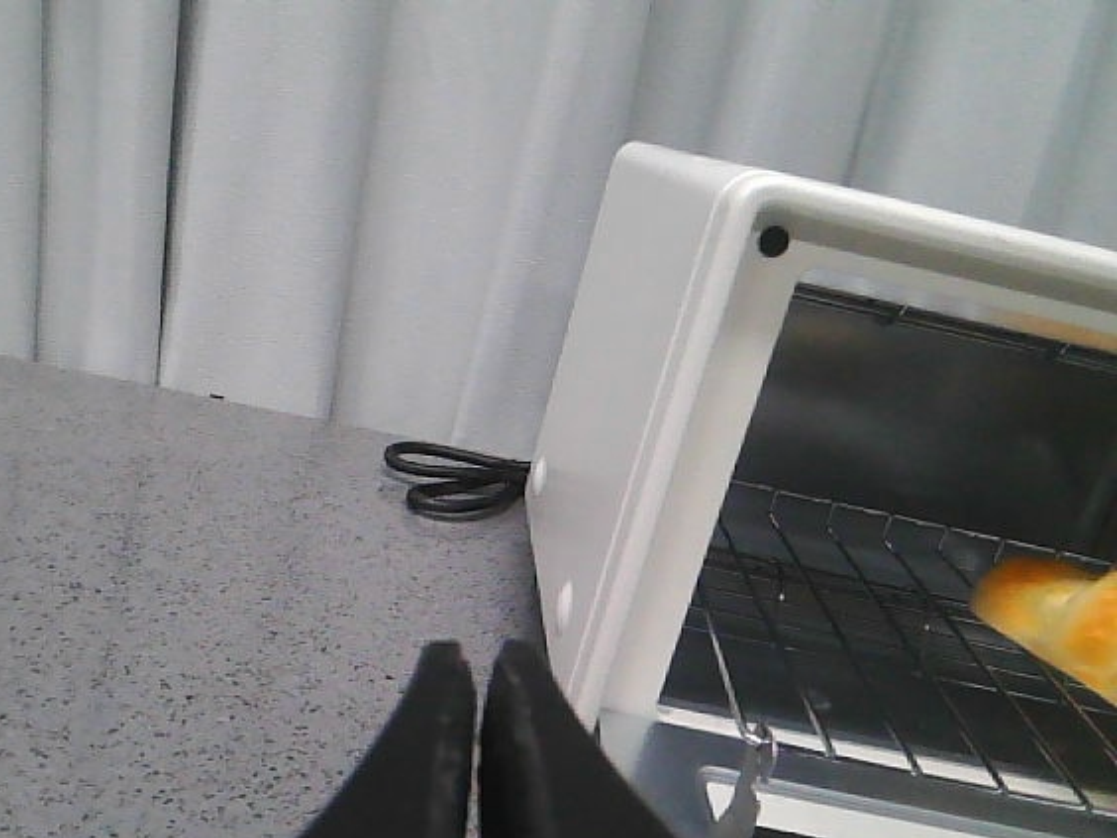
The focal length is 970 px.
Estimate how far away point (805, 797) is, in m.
0.285
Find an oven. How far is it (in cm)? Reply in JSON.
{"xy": [832, 401], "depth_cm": 49.2}
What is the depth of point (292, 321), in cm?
59.7
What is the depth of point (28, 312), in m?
0.592
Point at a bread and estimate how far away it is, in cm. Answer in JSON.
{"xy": [1058, 609], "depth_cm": 31.0}
